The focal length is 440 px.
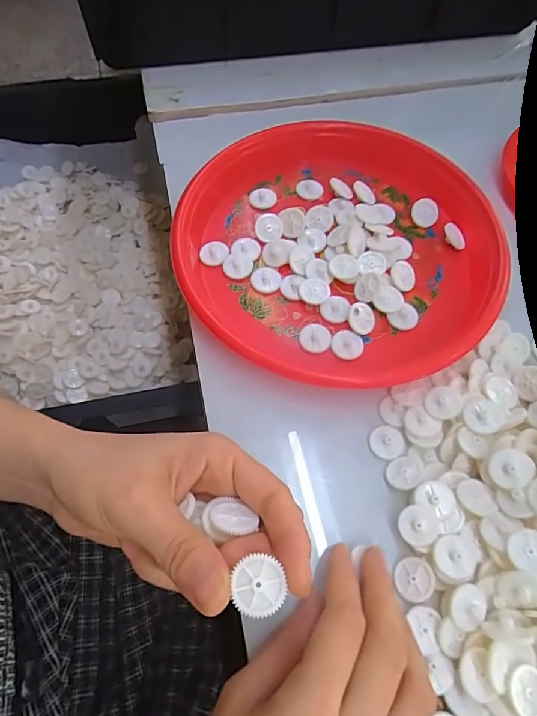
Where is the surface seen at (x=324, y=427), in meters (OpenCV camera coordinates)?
(0.036, 0.045, 0.281)

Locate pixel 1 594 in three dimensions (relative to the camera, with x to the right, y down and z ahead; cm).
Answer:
(-13.5, 11.9, 22.0)

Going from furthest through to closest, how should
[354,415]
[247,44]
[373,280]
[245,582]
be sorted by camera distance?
1. [247,44]
2. [373,280]
3. [354,415]
4. [245,582]

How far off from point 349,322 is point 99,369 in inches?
12.06

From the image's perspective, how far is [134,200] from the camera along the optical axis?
0.607 m

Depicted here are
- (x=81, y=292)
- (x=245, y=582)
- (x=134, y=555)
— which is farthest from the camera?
(x=81, y=292)

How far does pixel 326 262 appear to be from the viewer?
1.062 ft

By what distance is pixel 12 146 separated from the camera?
0.647m

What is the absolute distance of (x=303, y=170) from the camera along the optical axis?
37.1 cm

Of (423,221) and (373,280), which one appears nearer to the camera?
(373,280)

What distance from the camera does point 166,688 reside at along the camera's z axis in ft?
0.946

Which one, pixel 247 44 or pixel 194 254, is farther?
pixel 247 44

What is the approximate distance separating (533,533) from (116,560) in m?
0.280

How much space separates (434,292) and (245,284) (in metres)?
0.141

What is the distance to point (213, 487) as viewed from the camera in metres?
0.208

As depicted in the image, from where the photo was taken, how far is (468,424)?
0.263 m

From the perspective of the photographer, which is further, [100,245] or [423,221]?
[100,245]

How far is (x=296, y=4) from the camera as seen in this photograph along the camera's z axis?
394 millimetres

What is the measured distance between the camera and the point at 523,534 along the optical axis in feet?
0.734

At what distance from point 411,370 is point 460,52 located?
401 mm

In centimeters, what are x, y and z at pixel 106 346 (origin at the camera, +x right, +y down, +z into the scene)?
(-18.3, -1.3, 49.1)

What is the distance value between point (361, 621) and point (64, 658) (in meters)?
0.185

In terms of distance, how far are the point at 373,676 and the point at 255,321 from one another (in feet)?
0.690
